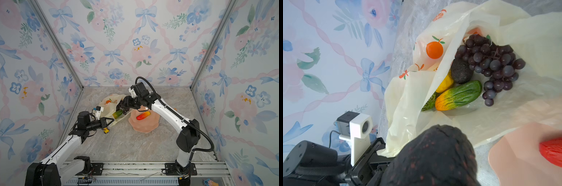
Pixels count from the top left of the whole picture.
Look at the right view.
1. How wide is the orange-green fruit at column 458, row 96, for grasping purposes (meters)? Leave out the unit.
0.047
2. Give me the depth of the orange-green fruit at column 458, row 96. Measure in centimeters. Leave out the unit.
29.6
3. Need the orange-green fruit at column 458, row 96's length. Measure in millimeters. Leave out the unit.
120
